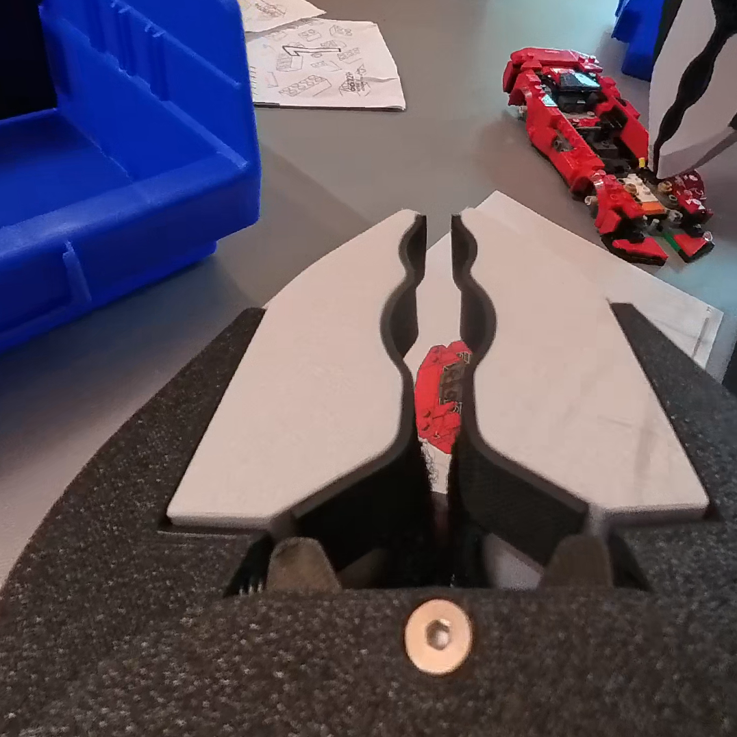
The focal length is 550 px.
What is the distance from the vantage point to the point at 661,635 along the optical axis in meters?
0.053

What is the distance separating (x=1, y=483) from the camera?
176 mm

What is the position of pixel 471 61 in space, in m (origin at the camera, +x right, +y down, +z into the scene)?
(0.079, -0.234, 0.374)

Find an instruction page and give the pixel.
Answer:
(657, 307)

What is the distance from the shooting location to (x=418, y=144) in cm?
29.8

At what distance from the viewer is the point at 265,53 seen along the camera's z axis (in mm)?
336

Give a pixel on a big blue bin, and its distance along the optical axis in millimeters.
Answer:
[103, 94], 233 millimeters

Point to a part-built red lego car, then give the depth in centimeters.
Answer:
(587, 122), 29.6 centimeters

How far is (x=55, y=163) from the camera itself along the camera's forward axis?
252 mm

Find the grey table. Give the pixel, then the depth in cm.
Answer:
[423,37], 39.2 cm

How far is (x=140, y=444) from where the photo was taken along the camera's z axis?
3.18 inches

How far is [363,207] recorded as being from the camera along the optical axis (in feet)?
0.853

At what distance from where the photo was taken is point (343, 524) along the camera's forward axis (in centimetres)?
7.5

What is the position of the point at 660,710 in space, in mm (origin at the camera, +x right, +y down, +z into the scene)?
(24, 27, 49)
